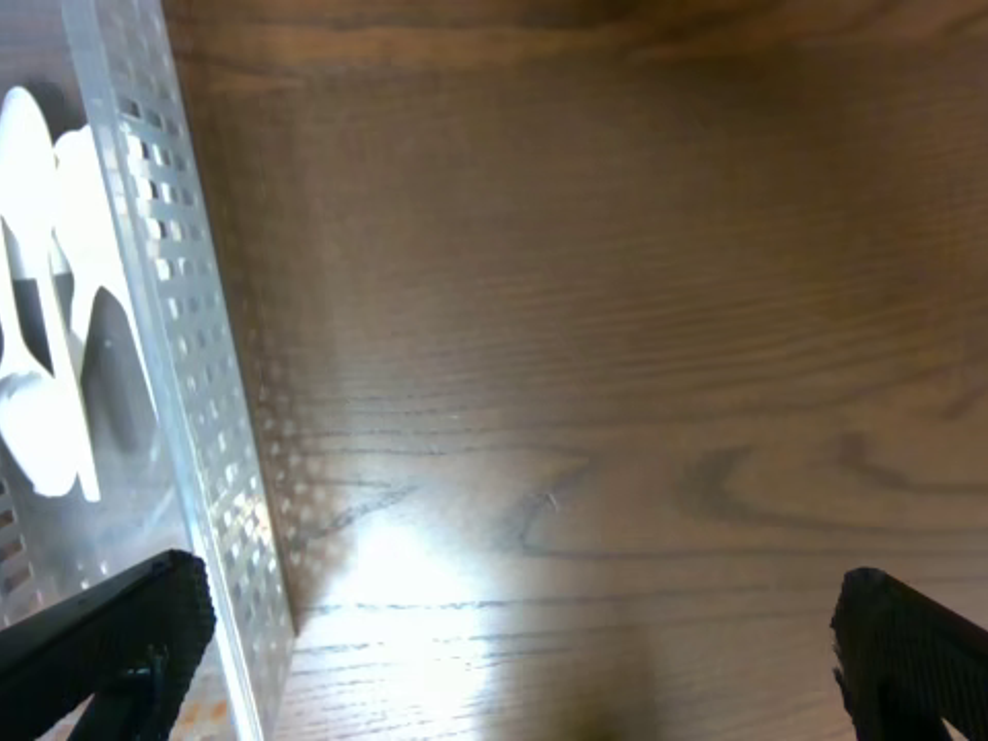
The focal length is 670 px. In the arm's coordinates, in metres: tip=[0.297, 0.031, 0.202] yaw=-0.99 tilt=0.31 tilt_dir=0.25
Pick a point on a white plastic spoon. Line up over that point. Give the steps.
White plastic spoon: pixel (25, 394)
Spot straight below the gripper: (471, 380)
Offset right in the picture ≈ -0.187 m
Offset up in the picture ≈ -0.002 m
Picture right, in the arm's axes = (cos(yaw), sin(yaw)) = (cos(-0.99), sin(-0.99)) = (0.549, -0.836)
Picture up, in the arm's axes = (-sin(yaw), cos(yaw)) = (0.836, 0.549)
Move = offset right × picture right + offset up × picture up = -0.187 × (0.549, -0.836) + (-0.002) × (0.836, 0.549) = (-0.104, 0.155) m
Goal = tip + move = (0.297, 0.031) + (-0.104, 0.155) = (0.193, 0.186) m
Length of the move = √((-0.104)² + 0.155²) = 0.187 m
Lined up before moving (within 0.02 m)? 0.187 ≥ 0.02, so no
